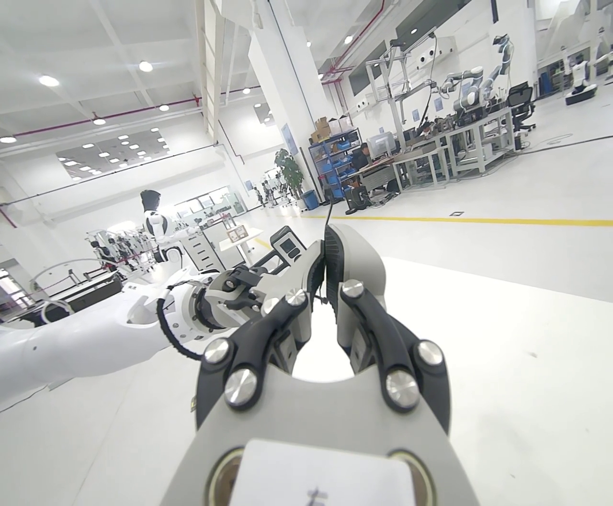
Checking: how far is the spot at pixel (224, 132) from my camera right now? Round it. 642 centimetres.
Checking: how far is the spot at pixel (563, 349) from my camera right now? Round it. 35 centimetres.
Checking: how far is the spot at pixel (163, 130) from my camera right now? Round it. 614 centimetres.
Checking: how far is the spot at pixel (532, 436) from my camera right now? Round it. 27 centimetres.
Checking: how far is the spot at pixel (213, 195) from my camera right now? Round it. 645 centimetres.
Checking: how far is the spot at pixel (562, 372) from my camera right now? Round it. 32 centimetres.
